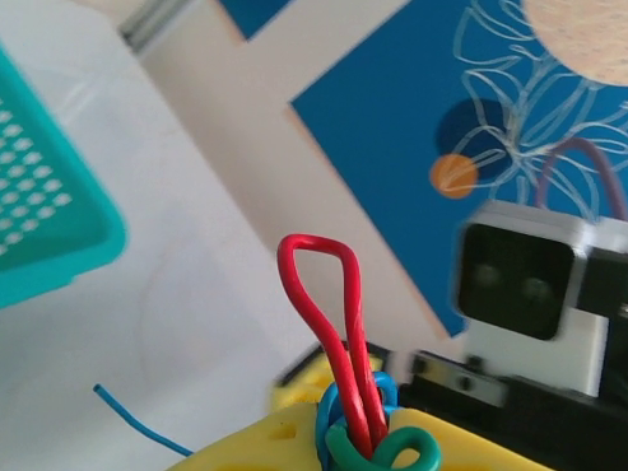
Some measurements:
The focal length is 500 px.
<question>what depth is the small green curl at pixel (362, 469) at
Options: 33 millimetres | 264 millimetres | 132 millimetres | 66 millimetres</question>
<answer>66 millimetres</answer>
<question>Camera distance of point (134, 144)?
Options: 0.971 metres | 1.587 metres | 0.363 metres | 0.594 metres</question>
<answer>0.594 metres</answer>
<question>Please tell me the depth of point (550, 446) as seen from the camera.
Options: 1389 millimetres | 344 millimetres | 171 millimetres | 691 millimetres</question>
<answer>171 millimetres</answer>
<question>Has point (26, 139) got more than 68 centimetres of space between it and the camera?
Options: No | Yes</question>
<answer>No</answer>
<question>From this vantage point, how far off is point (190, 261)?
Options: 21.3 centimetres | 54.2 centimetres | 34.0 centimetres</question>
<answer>54.2 centimetres</answer>
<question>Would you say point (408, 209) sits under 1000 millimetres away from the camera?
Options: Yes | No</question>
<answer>Yes</answer>
